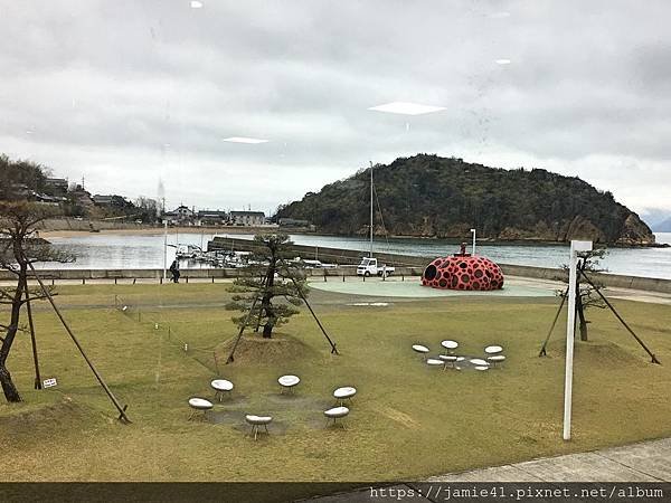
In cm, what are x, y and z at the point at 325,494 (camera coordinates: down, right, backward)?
(278, -11, -674)

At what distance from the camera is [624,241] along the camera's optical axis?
53656mm

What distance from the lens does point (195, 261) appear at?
2869 inches

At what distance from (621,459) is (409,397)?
3.92m

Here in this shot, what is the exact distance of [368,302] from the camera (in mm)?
25594

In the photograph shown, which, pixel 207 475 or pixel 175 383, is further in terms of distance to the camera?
pixel 175 383

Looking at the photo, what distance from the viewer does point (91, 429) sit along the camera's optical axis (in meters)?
8.58

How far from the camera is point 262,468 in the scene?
7484 millimetres

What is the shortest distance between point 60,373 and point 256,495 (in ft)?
24.1

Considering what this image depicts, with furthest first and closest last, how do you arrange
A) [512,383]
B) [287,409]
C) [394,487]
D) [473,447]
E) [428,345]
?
[428,345]
[512,383]
[287,409]
[473,447]
[394,487]

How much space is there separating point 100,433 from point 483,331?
1294cm

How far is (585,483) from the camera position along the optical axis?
7.14 metres

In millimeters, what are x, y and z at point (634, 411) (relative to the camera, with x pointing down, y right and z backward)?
(2846, 5305, -10438)

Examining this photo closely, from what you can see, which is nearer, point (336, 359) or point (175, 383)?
point (175, 383)

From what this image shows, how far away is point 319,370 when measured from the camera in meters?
13.1

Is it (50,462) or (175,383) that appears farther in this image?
(175,383)

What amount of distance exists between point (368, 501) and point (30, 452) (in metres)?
4.46

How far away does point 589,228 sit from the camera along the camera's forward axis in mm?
19516

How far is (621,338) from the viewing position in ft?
58.9

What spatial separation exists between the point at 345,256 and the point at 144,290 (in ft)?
139

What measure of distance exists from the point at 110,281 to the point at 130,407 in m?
24.2

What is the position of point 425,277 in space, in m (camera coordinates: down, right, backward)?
(1.56, 5.33, -34.84)

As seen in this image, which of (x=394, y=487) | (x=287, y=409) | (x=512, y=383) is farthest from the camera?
(x=512, y=383)
